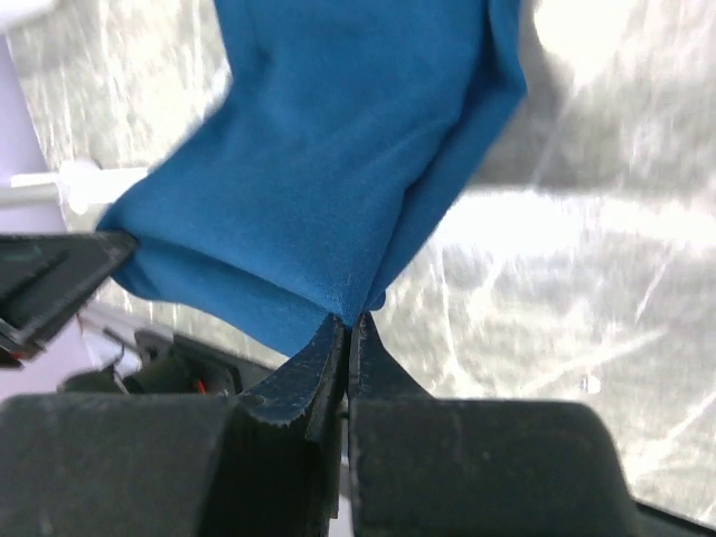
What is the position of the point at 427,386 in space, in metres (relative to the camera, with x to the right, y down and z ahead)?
(0.046, 0.090, 0.330)

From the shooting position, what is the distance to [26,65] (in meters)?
0.526

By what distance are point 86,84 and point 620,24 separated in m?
0.500

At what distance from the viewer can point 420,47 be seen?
22.8 cm

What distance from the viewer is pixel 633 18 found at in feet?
0.630

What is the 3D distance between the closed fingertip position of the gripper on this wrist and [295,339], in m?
0.032

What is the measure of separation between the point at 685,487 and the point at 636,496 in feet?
0.094

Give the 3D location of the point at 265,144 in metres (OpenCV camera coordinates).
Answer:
(-0.059, -0.070, 0.254)

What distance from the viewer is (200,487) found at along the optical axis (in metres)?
0.030

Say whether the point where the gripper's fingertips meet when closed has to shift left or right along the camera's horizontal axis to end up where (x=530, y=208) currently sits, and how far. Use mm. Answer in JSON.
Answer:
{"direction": "right", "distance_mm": 96}

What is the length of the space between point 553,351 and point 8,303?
307 mm

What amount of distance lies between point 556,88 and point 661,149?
0.186 ft

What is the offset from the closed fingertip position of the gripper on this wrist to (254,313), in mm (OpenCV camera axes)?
(-43, 2, 39)

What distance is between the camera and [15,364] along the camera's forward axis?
23.9cm

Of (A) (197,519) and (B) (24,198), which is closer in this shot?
(A) (197,519)

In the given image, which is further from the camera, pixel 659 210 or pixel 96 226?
pixel 96 226

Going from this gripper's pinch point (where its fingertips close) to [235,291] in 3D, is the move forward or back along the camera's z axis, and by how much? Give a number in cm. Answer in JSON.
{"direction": "forward", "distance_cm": 4.8}

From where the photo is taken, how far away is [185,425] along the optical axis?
3.3 cm

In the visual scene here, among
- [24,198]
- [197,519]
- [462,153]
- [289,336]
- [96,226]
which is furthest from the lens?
[24,198]

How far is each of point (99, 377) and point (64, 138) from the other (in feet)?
0.988

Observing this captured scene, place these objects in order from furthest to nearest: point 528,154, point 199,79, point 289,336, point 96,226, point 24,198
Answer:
point 24,198 > point 199,79 > point 96,226 > point 528,154 > point 289,336

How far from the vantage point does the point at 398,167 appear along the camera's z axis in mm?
205

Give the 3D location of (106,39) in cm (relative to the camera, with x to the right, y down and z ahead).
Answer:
(-25.0, -21.7, 41.7)

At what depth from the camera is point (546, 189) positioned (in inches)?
9.30

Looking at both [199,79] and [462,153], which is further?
[199,79]

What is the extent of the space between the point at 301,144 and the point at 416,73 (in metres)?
0.072

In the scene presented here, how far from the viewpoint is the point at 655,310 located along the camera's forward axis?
8.85 inches
